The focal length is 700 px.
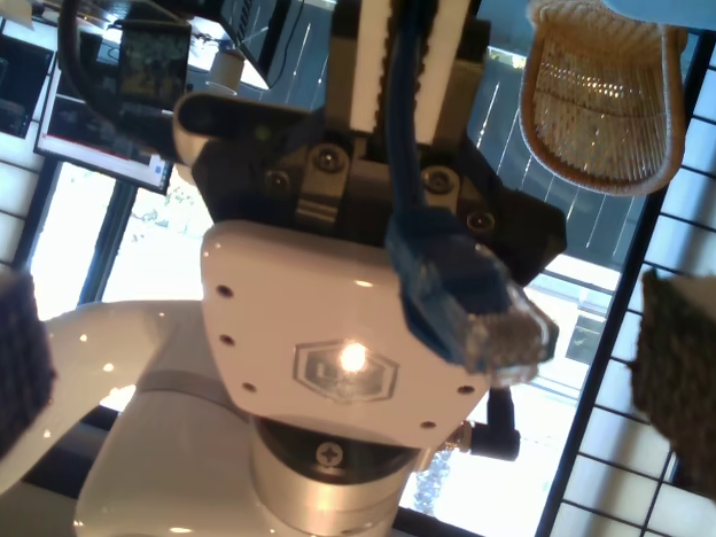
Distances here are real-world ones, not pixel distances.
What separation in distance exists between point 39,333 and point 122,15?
1.97 metres

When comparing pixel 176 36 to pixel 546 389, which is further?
pixel 546 389

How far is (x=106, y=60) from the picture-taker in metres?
2.18

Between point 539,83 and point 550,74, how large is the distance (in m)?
0.04

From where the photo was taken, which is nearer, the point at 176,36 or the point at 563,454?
the point at 176,36

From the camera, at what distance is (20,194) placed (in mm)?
2490

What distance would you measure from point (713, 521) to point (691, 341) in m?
2.61

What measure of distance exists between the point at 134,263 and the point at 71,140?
26.50 inches

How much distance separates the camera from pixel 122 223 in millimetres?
2623

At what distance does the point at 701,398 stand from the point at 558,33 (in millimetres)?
2162

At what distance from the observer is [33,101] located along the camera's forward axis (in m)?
2.36

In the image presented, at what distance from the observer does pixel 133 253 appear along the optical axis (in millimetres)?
2722

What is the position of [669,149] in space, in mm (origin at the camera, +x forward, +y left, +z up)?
(2052, -903, 344)

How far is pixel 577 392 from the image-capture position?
251.6 centimetres

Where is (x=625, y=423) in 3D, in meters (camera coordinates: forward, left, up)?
(2.355, -0.895, -0.520)

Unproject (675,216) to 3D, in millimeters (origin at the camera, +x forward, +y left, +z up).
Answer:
(2318, -1041, 171)

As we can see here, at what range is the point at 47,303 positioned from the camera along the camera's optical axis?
2.63 m

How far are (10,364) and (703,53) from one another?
2.51 m

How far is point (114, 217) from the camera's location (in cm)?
261.9

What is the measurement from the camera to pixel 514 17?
9.296ft
